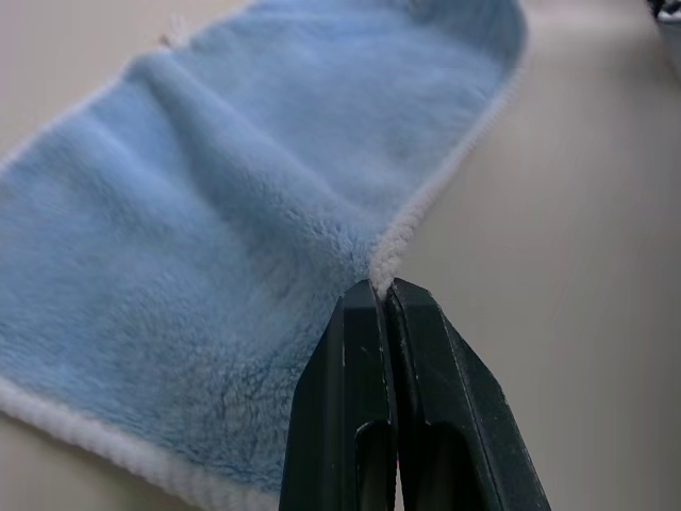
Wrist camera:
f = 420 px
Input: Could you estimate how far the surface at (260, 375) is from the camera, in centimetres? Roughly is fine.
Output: 10 centimetres.
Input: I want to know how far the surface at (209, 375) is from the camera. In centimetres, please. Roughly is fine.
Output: 10 centimetres.
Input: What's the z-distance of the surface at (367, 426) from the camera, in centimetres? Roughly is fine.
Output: 6 centimetres.
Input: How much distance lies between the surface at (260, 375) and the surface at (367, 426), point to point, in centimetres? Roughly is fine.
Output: 5 centimetres.
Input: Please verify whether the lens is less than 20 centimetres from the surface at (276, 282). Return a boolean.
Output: True
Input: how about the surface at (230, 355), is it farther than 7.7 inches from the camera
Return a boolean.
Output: False
